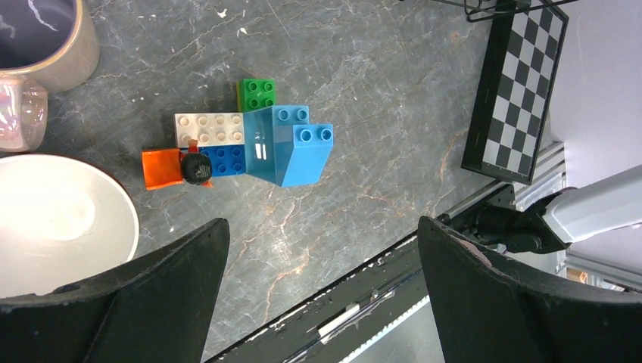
Query: In the picture, do the jaws of the gripper sit to the left or to the right of the pink-beige cup at (x=45, y=38)?
Result: right
Query: which way should the gripper go, right or left, to give the white-lined cup at (x=53, y=219) more room?
Result: right
Query: Picture-wise, does getting the pink-beige cup at (x=45, y=38) to the white-lined cup at (x=53, y=219) require moving it down or up?
Result: down
